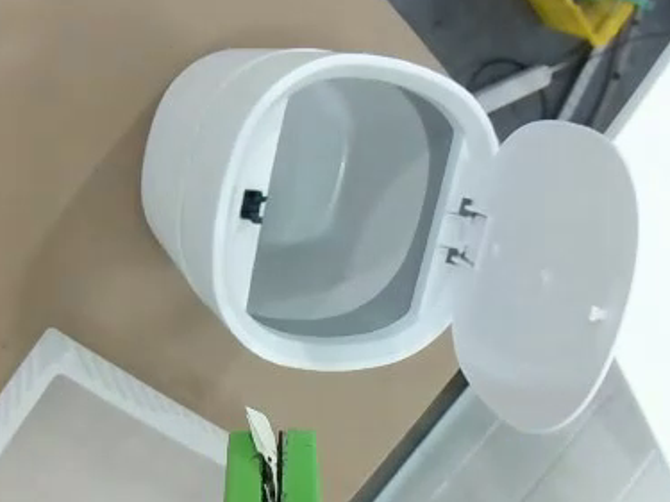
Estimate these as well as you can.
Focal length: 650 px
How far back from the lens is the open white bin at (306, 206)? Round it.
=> ~16 inches
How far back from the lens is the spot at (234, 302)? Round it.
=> ~10 inches
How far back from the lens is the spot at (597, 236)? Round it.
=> ~8 inches
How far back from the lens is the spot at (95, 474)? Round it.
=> ~15 inches
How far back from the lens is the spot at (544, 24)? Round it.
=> ~62 inches
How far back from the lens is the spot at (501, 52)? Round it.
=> ~61 inches
